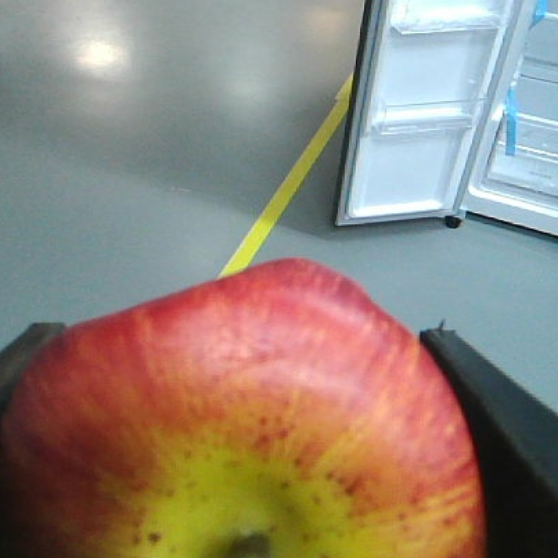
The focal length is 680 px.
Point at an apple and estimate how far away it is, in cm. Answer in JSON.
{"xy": [249, 414], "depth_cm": 8.4}
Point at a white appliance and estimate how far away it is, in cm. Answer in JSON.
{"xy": [526, 15], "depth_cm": 165.4}
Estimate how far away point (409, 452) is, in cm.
8.5
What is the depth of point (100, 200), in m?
2.057
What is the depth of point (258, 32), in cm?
301.2
